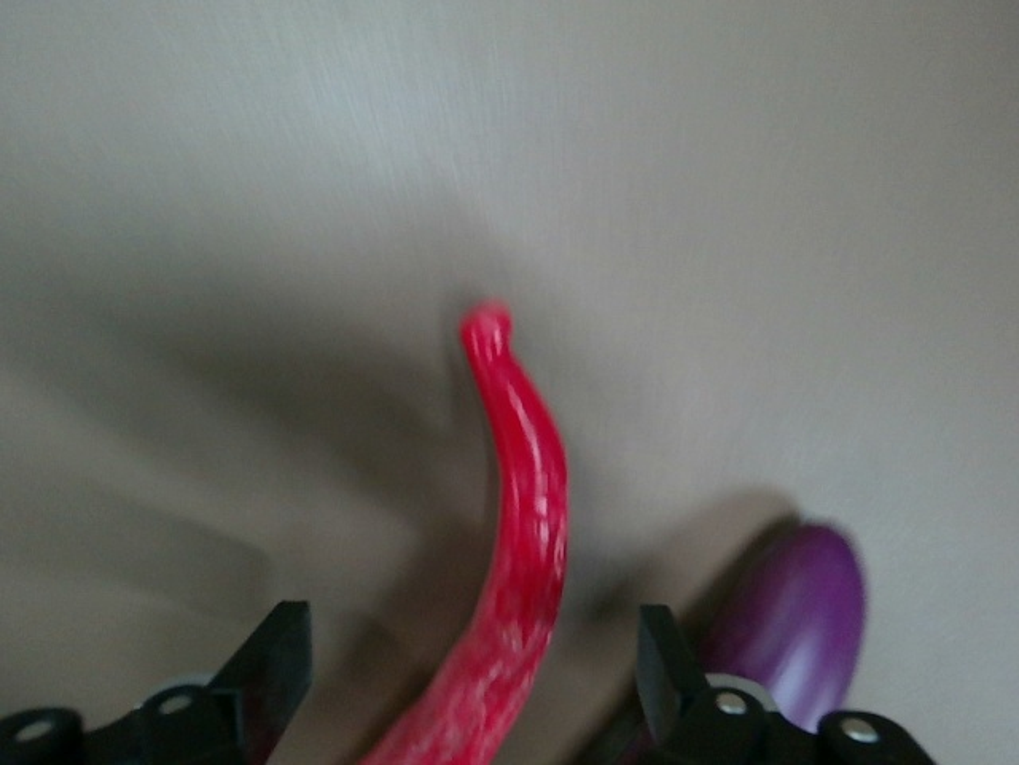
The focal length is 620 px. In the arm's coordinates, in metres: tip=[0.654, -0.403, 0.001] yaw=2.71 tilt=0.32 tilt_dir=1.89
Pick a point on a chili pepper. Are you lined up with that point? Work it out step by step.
Chili pepper: pixel (518, 542)
Where the gripper would land: (475, 622)
Offset right in the picture ≈ 0.010 m
Offset up in the picture ≈ 0.028 m
Picture right, in the arm's axes = (cos(yaw), sin(yaw)) = (cos(2.71), sin(2.71)) = (-0.908, 0.418)
Picture up, in the arm's axes = (-sin(yaw), cos(yaw)) = (-0.418, -0.908)
Move = offset right * picture right + offset up * picture up = 0.010 * (-0.908, 0.418) + 0.028 * (-0.418, -0.908) = (-0.021, -0.021) m
Goal = tip + move = (0.654, -0.403) + (-0.021, -0.021) = (0.633, -0.424) m
Distance to move = sqrt((-0.021)^2 + (-0.021)^2) = 0.030 m
Lined up (within 0.02 m)? 0.030 >= 0.02, so no
